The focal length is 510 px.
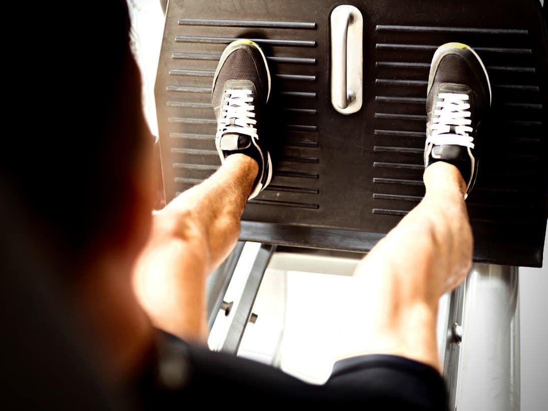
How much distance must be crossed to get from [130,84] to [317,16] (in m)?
0.76

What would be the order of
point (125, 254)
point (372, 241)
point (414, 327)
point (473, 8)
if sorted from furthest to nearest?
1. point (372, 241)
2. point (473, 8)
3. point (414, 327)
4. point (125, 254)

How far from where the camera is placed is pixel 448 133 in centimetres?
110

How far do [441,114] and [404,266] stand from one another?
0.46 m

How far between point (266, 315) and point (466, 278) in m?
0.59

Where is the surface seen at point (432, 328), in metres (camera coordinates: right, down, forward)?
(0.22, 0.17, 0.71)

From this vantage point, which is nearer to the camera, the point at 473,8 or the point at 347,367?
the point at 347,367

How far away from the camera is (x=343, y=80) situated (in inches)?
45.8

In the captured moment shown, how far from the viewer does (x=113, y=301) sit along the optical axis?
46 cm

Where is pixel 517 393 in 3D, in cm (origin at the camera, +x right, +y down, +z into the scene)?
(48, 37, 101)

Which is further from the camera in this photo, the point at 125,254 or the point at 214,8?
the point at 214,8

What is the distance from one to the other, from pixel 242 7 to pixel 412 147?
511mm

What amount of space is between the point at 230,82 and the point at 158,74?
0.65ft

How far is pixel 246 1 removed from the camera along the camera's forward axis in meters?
1.16

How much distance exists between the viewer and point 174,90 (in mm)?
1262

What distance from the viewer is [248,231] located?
1.33 metres

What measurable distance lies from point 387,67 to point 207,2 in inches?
17.4

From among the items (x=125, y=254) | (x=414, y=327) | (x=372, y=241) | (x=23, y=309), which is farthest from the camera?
(x=372, y=241)

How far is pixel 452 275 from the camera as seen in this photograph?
34.0 inches

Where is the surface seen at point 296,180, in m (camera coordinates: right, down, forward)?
(0.06, -0.06, 1.29)

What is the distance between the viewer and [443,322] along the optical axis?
1.21 metres

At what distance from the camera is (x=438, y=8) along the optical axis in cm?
110

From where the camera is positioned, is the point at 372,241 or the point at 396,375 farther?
the point at 372,241
